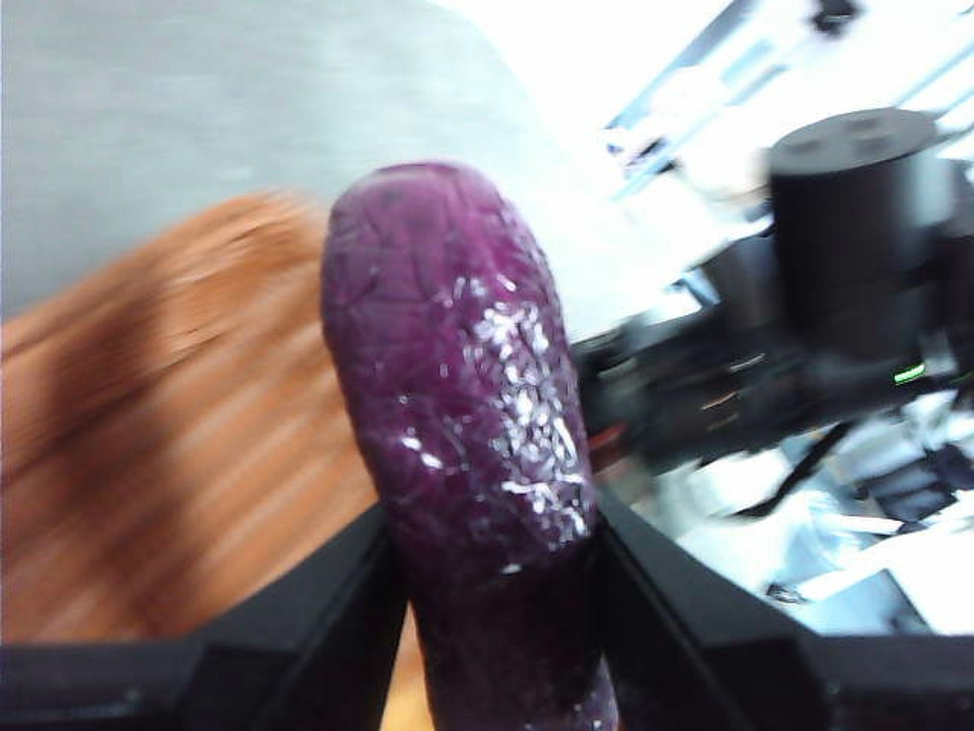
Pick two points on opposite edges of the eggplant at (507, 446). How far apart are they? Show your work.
Actual size ≈ 3.2 cm
Endpoints: (373, 477), (582, 430)
Size in pixels = √((582 − 373)² + (477 − 430)²) = 214 px
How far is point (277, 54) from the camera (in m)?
0.61
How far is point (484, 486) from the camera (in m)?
0.10
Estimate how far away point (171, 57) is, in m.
0.52
